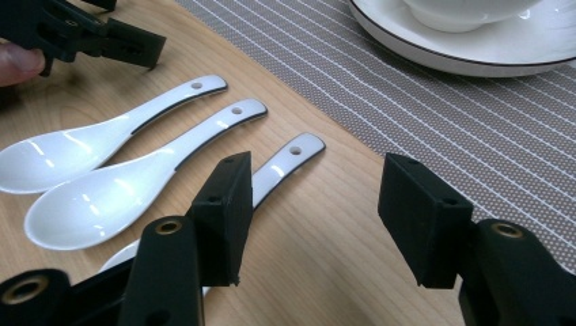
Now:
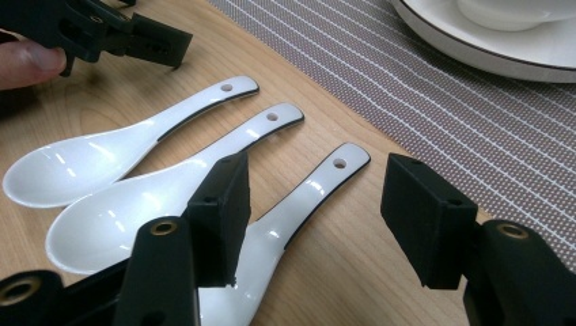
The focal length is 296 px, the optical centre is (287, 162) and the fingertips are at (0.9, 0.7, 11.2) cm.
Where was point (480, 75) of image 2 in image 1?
[428, 72]
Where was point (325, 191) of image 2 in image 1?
[281, 175]
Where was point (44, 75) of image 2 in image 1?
[24, 75]
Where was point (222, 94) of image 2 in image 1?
[192, 91]
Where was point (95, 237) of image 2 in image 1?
[71, 218]
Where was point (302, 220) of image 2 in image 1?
[260, 201]
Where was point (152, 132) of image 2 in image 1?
[127, 126]
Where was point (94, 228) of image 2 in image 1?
[70, 211]
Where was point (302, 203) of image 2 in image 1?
[259, 185]
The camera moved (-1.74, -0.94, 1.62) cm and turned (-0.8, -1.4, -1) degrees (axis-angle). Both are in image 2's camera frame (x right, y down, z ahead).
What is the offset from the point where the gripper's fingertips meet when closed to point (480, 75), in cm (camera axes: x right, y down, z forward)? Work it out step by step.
Same point in image 1: (428, 72)
Lens distortion: small
Corrected for the turn = (428, 72) rotated by (0.8, 1.4, 1) degrees = (439, 69)
Shift in x = 439 - 480 = -41 px
Pixels from centre = 439 - 287 = 152 px
Depth = (focal length · move right - pixels from centre · move ahead) / shift = (296 · (-1.74) - 152 · 1.62) / (-41) = (-515.04 - 246.24) / (-41) = -761.28 / (-41) = 18.6 cm
Right of the camera = (x - centre x) · depth / focal length = (480 - 287) · 18.6 / 296 = 12.1 cm
Down from the camera = (y - centre y) · depth / focal length = (75 - 162) · 18.6 / 296 = -5.5 cm
From the fingertips = (right, down, depth) - fingertips = (12.1, -5.5, 18.6) - (0.9, 0.7, 11.2) = (11.2, -6.2, 7.4) cm
Would the fingertips close on that exact spot? no
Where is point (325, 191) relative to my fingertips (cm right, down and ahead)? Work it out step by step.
Same point in image 1: (281, 175)
Lens distortion: small
Corrected for the turn = (281, 175) rotated by (0.8, 1.4, 1) degrees = (288, 171)
Shift in x = 288 - 325 = -37 px
Pixels from centre = 288 - 287 = 1 px
Depth = (focal length · move right - pixels from centre · move ahead) / shift = (296 · (-1.74) - 1 · 1.62) / (-37) = (-515.04 - 1.62) / (-37) = -516.66 / (-37) = 14.0 cm
Right of the camera = (x - centre x) · depth / focal length = (325 - 287) · 14.0 / 296 = 1.8 cm
Down from the camera = (y - centre y) · depth / focal length = (191 - 162) · 14.0 / 296 = 1.4 cm
From the fingertips = (right, down, depth) - fingertips = (1.8, 1.4, 14.0) - (0.9, 0.7, 11.2) = (0.9, 0.7, 2.8) cm
Would the fingertips close on that exact spot? no
